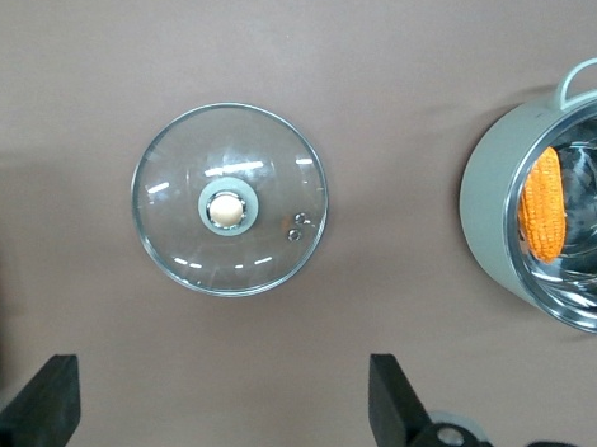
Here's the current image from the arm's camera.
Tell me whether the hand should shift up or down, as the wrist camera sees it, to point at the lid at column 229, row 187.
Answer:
Up
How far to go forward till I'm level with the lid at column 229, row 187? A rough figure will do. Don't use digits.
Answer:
Forty-two centimetres
